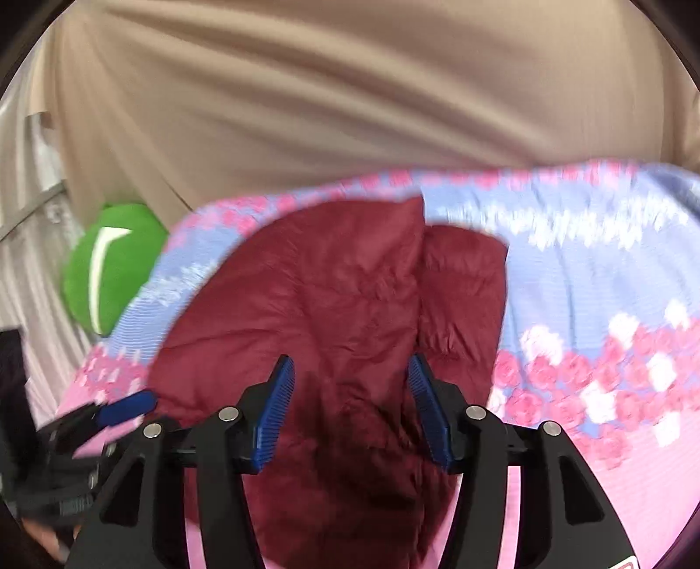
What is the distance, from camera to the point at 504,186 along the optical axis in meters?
0.31

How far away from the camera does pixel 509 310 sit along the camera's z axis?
0.21m

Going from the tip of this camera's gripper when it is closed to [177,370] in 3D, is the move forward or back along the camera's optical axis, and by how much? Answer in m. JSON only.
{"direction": "forward", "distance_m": 0.036}

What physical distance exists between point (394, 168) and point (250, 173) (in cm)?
24.2

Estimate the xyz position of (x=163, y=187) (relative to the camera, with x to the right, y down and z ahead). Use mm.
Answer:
(-403, -231, 444)

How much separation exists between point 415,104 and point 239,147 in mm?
279

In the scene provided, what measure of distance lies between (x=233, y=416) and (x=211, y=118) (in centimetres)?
45.2

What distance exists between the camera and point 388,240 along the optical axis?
0.618 feet

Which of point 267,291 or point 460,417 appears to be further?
point 267,291

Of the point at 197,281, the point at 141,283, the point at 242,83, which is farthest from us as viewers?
the point at 141,283

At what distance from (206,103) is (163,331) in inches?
14.73

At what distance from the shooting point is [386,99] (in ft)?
0.92

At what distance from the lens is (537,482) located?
4.8cm

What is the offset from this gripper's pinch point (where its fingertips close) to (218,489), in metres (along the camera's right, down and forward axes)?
(-0.032, 0.008, -0.084)

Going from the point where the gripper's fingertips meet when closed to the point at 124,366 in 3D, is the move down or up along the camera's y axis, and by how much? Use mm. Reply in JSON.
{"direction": "down", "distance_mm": 92}

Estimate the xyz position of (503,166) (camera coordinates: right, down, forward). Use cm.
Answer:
(22.6, -19.1, 32.3)

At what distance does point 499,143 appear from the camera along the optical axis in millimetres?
294

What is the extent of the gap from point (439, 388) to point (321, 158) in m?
0.38

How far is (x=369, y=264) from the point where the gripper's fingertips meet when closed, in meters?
0.08

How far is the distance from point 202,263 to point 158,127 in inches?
11.53

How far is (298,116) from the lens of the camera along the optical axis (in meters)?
0.32

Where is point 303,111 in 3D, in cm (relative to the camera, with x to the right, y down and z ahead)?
(-6.6, -25.4, 30.9)

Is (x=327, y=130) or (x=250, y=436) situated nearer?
(x=250, y=436)

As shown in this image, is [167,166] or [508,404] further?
[167,166]

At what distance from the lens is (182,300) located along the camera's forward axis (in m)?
0.39

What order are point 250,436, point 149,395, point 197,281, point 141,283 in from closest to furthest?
1. point 250,436
2. point 149,395
3. point 197,281
4. point 141,283

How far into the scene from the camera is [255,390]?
0.297 ft
